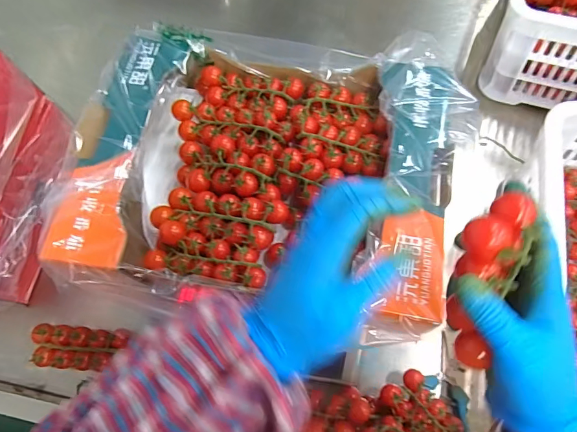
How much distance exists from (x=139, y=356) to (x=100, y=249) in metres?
0.182

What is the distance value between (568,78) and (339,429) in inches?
23.31

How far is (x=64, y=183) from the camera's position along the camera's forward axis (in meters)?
0.394

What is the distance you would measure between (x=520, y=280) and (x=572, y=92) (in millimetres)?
502

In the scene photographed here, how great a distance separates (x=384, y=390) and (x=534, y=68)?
0.520 meters

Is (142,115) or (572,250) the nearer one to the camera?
(142,115)

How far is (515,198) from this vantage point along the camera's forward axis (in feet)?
0.749

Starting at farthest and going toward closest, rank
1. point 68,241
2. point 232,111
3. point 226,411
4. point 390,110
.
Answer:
point 232,111, point 390,110, point 68,241, point 226,411

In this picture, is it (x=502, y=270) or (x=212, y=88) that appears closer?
(x=502, y=270)

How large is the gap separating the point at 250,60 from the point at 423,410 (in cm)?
47.6

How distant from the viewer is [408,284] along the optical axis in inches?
13.27

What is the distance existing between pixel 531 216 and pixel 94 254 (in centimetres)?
36.9

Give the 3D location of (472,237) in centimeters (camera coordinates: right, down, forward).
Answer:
(11.0, 1.3, 22.0)

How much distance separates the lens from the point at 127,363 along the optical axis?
0.763 ft

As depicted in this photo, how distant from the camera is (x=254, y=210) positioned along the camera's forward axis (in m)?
0.412

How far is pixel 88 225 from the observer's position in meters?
0.389

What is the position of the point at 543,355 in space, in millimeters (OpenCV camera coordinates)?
(149, 82, 211)

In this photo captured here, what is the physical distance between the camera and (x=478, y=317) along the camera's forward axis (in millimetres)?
214

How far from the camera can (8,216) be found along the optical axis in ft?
1.696

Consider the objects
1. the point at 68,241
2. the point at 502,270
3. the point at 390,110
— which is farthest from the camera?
the point at 390,110

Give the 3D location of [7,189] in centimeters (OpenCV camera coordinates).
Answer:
(-36.4, -3.3, 51.2)

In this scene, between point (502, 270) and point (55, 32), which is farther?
point (55, 32)

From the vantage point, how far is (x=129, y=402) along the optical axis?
217 mm
